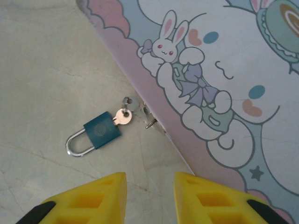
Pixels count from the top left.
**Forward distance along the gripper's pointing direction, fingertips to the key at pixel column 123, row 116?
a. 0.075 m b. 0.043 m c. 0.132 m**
a. 0.075 m

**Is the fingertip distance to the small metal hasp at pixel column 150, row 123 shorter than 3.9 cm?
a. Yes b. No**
b. No

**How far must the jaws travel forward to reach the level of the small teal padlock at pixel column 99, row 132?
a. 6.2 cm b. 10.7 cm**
a. 6.2 cm

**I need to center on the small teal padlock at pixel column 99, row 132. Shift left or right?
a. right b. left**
b. left

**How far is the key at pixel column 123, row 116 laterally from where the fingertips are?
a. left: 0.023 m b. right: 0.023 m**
a. left: 0.023 m

